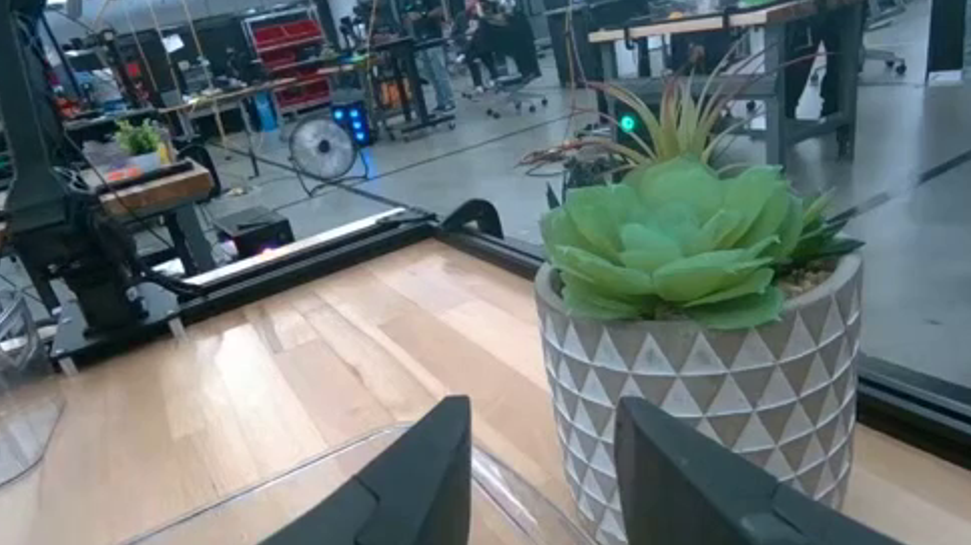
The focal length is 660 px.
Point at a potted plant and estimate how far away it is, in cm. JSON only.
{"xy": [697, 281], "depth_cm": 21.1}
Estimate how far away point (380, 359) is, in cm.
53.9
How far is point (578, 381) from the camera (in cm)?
26.0
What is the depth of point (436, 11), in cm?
428.6
